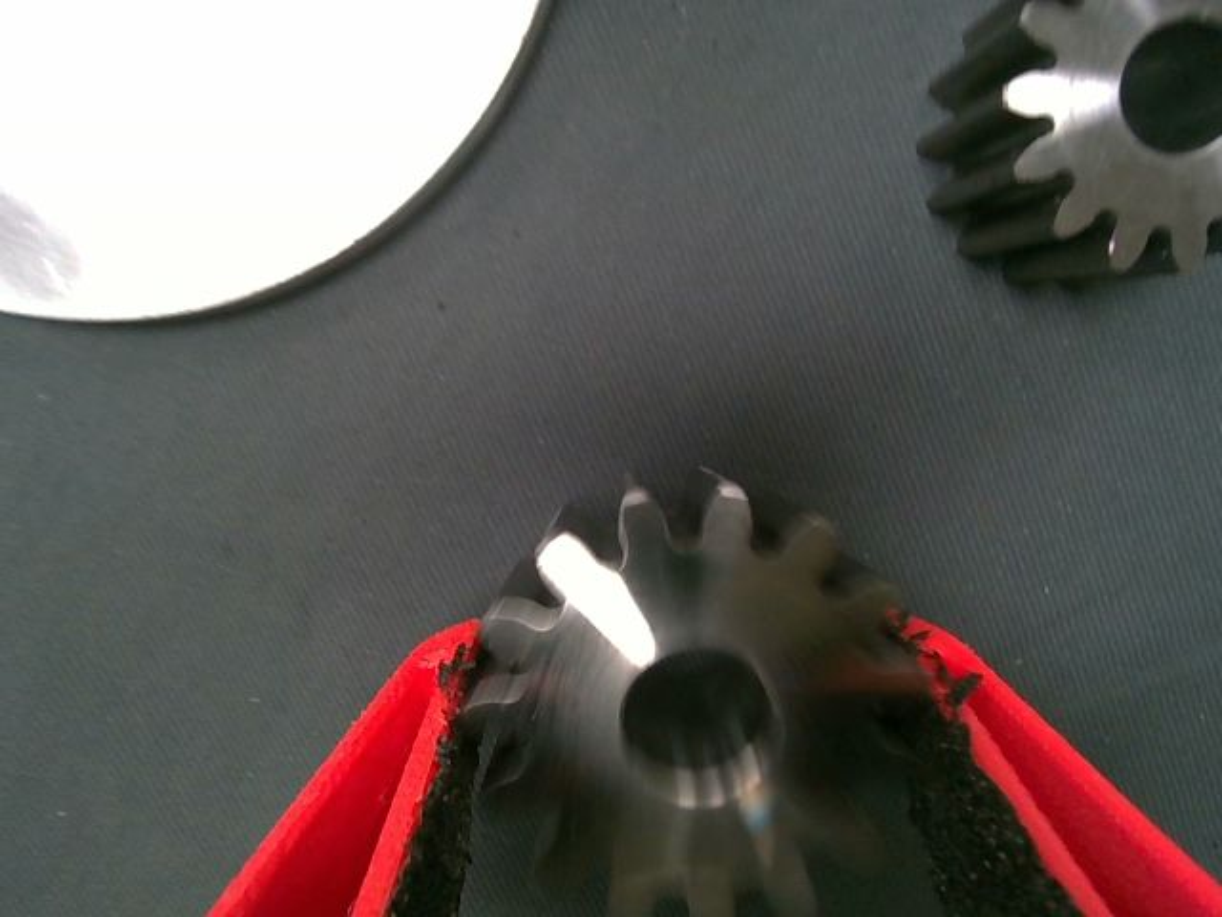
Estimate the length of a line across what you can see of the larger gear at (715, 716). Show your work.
True span ≈ 4.3 cm
Opposite edges: (486, 621), (860, 777)
Apparent span = sqrt((860 - 486)^2 + (777 - 621)^2) = 405 px
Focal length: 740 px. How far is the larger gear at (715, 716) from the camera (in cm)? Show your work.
Depth = focal length * true span / apparent span = 740 * 4.3 / 405 = 7.9 cm
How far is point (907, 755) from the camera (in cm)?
7.8
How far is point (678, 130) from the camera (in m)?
0.103
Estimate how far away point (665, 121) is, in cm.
10.3
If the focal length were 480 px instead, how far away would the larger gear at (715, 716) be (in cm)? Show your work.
Depth = focal length * true span / apparent span = 480 * 4.3 / 405 = 5.1 cm
